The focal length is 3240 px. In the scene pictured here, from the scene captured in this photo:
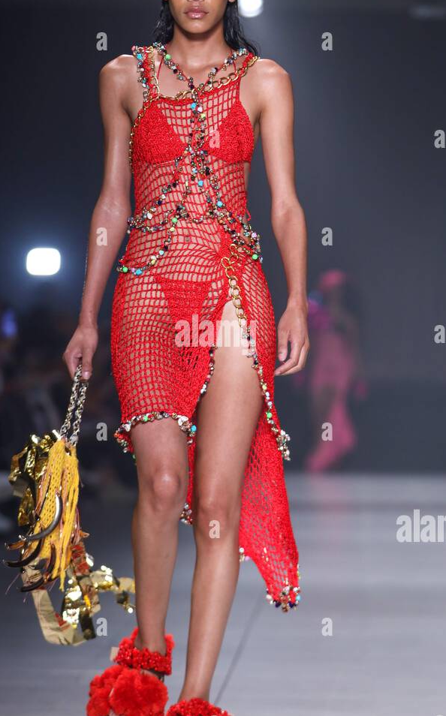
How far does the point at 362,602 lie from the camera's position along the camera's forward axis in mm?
9772

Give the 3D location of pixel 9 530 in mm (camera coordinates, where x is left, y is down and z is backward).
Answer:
(886, 714, -13425)

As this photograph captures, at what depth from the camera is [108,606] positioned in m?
9.65

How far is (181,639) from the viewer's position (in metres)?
8.11

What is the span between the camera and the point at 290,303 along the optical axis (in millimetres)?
5477

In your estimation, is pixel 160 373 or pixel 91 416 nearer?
pixel 160 373

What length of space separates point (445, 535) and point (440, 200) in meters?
12.5

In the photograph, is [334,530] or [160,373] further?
[334,530]

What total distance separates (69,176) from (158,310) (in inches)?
685

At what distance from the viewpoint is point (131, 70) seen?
5701mm

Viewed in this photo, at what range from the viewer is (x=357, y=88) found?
87.3 feet

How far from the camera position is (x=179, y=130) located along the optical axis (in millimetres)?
5587

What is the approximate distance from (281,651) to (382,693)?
1.14 metres

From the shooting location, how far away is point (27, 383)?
596 inches

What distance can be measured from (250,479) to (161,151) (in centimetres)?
70

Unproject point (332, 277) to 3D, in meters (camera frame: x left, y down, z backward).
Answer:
(-0.88, -0.65, -26.24)

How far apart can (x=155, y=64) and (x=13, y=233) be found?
1666 centimetres

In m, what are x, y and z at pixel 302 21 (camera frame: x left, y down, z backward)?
(-0.60, -2.56, -24.60)

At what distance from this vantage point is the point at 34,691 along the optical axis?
6.92 meters

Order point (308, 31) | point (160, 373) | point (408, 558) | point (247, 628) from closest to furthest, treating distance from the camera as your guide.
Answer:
point (160, 373) → point (247, 628) → point (408, 558) → point (308, 31)

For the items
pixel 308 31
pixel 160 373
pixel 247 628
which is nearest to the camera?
pixel 160 373

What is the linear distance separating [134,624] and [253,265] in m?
3.35

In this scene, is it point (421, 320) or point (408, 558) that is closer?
point (408, 558)
